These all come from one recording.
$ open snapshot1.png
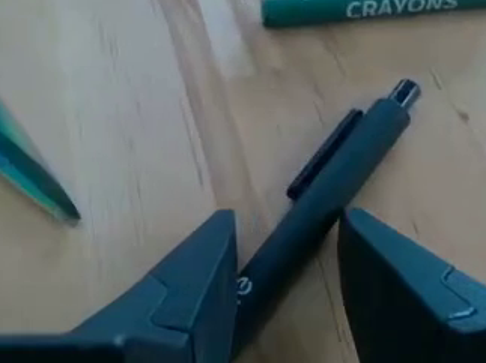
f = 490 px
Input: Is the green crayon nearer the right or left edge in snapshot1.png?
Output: right
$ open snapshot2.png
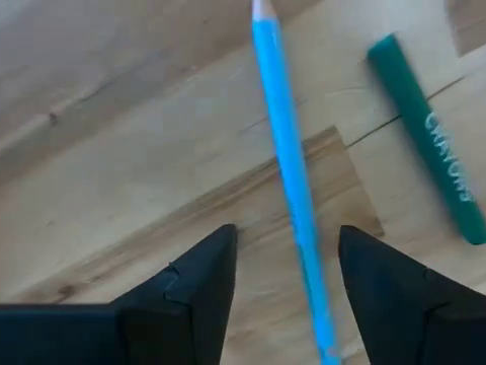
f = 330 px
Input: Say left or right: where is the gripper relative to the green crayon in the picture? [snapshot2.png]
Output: left
